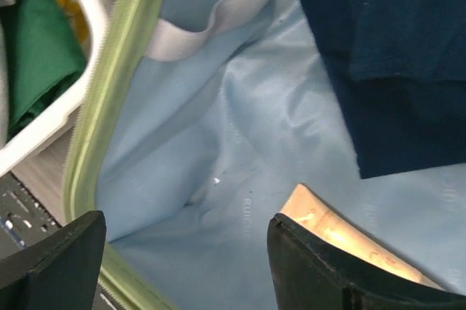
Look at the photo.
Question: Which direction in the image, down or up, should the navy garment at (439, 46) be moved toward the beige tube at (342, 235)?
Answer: down

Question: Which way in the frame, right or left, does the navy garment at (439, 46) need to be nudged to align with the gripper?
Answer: left

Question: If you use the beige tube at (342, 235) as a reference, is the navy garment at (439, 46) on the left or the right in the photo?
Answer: right

